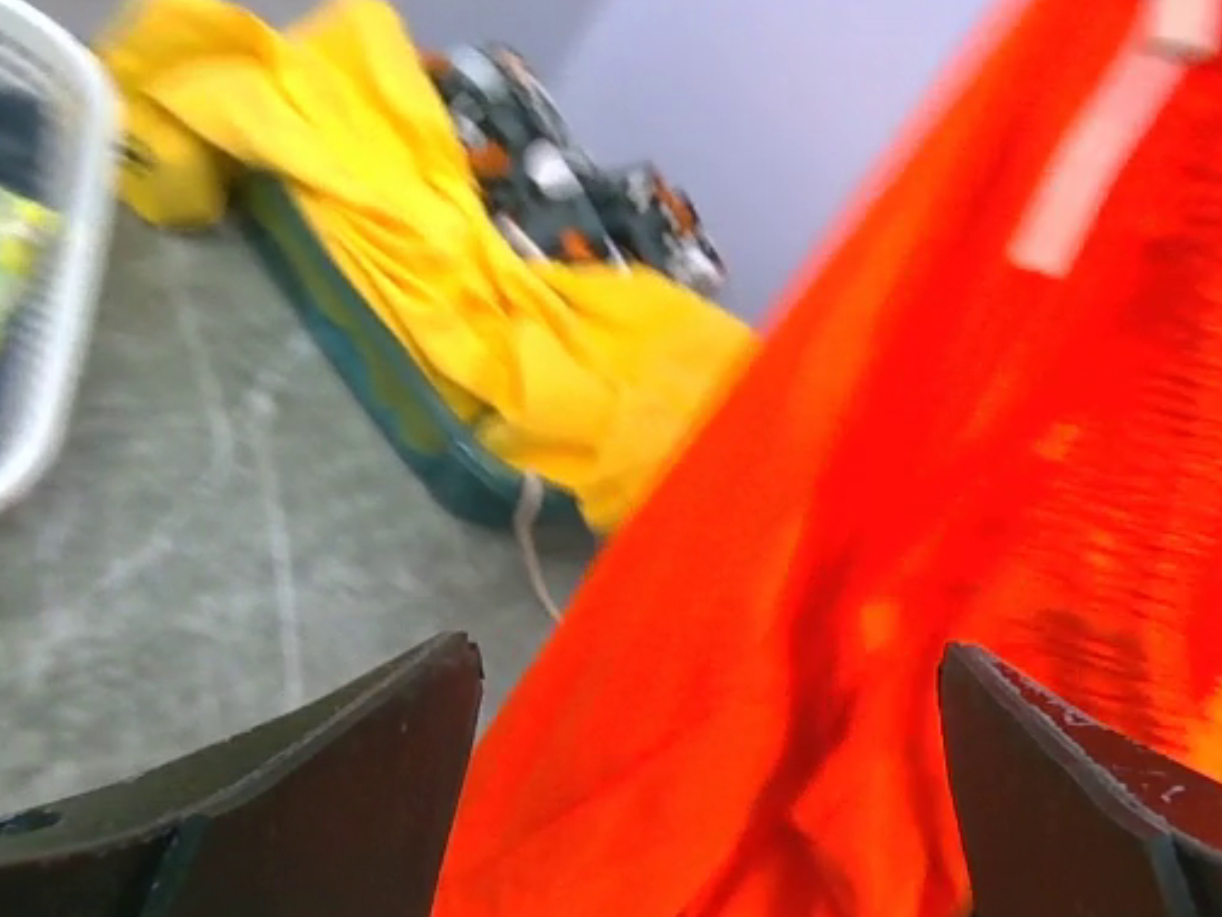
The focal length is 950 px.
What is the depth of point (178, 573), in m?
0.49
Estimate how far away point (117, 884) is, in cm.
6.5
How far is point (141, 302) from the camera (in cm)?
55.7
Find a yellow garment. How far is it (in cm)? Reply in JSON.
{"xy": [595, 365], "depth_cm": 59.9}
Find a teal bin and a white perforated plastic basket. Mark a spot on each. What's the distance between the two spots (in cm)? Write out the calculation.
Teal bin: pixel (466, 479), depth ≈ 57.3 cm
White perforated plastic basket: pixel (25, 49), depth ≈ 51.2 cm
Gap in the image plane ≈ 32.1 cm
Depth gap = 57.3 - 51.2 = 6.1 cm
Distance = √(gap in the image plane² + depth gap²) = √(32.1² + 6.1²) = 32.7 cm
